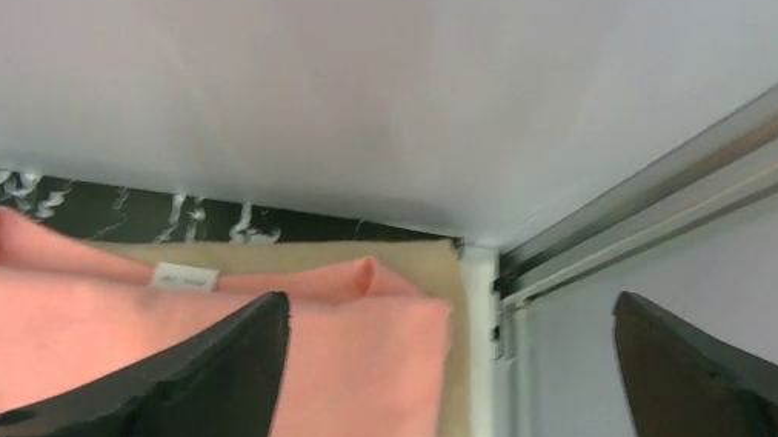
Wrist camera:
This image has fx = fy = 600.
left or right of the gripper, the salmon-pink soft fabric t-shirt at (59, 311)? It's left for the salmon-pink soft fabric t-shirt at (59, 311).
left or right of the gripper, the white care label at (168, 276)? It's left for the white care label at (168, 276).
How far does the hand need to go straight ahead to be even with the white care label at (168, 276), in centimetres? 6.4 cm along the approach axis.
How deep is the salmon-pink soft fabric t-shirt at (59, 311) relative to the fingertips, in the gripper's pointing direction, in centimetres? That'd be 3.8 cm.
